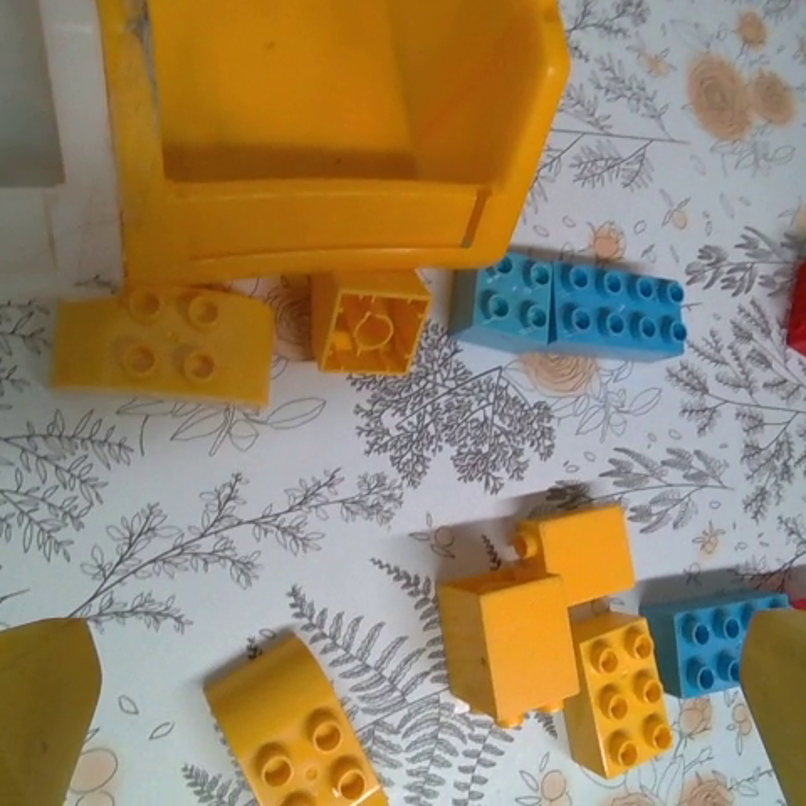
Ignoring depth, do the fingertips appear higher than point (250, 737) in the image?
Yes.
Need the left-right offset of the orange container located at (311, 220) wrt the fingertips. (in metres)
It's 0.029 metres left.
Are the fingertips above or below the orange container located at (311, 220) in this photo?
The fingertips appear below the orange container located at (311, 220) in the photo.
